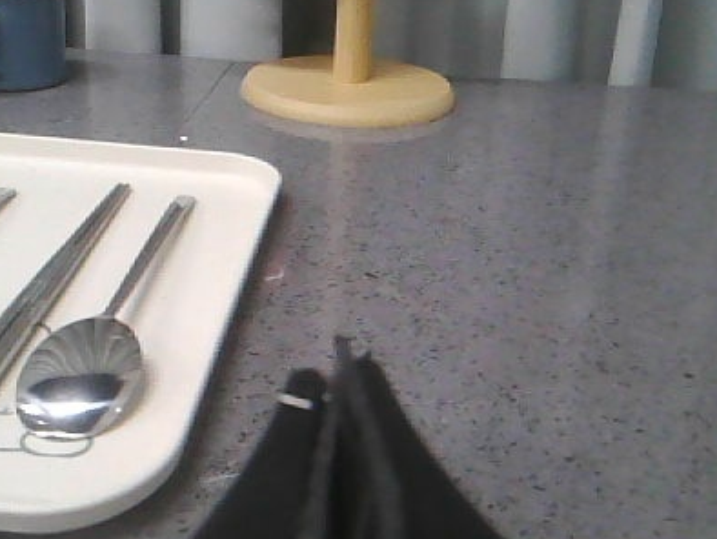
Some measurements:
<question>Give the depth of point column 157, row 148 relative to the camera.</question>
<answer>0.460 metres</answer>
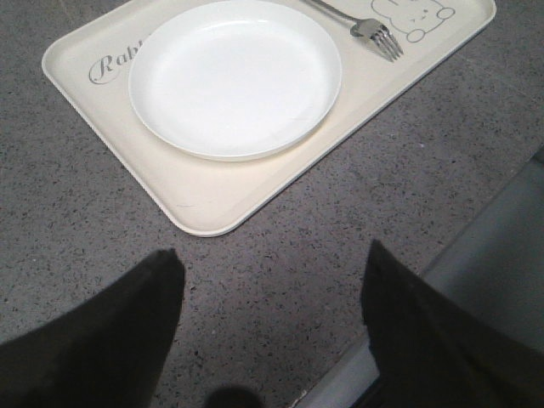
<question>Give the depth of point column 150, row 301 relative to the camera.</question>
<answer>0.096 metres</answer>
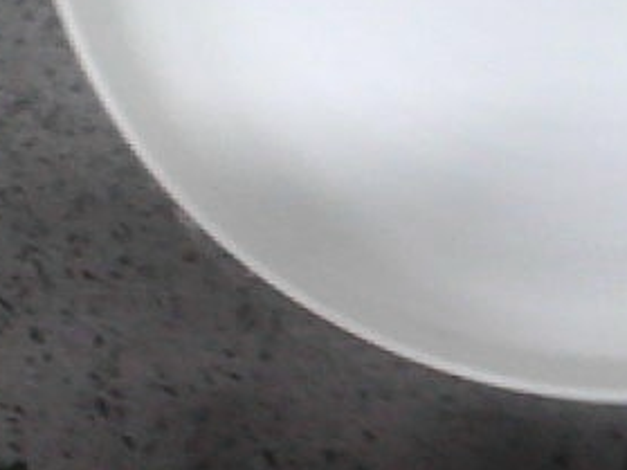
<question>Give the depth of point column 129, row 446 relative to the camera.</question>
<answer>0.183 metres</answer>
